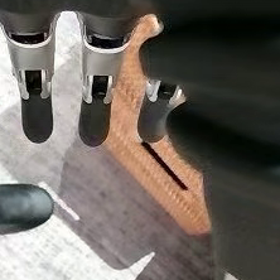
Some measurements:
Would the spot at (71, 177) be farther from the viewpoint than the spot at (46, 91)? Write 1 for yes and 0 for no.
1
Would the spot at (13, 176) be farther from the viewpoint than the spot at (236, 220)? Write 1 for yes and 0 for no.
1
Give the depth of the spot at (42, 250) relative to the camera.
0.518m
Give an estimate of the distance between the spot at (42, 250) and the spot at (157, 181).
0.189m
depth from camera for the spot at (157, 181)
0.564m
